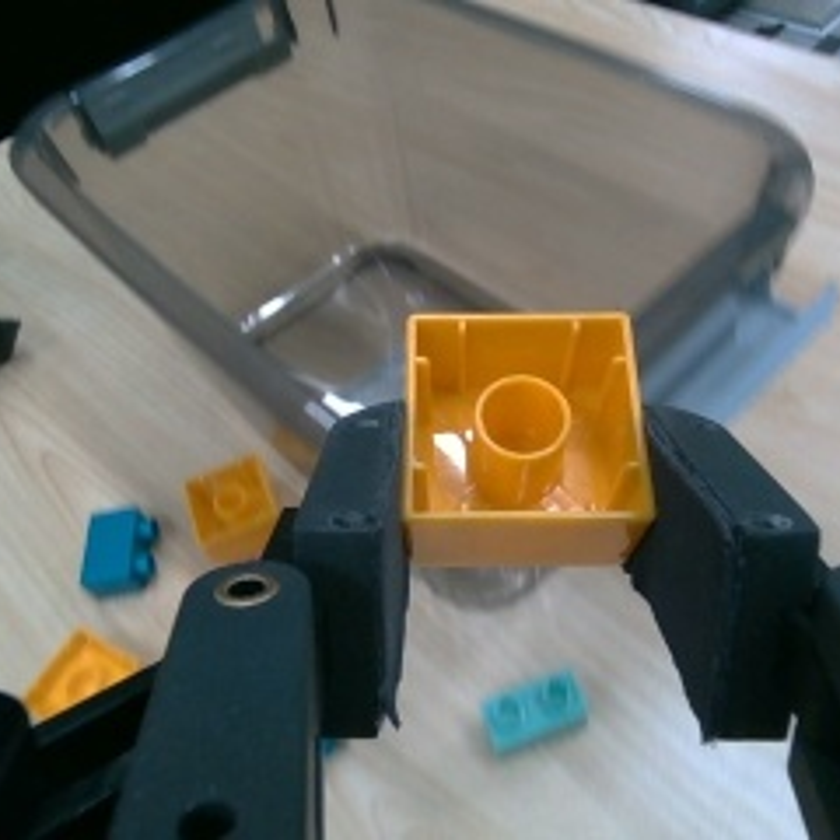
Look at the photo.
How long is the blue block at pixel (x=537, y=708) from one end to the other?
I'd say 1.2 inches.
Could you tell me the width of the blue block at pixel (x=537, y=708)?
roughly 0.6 inches
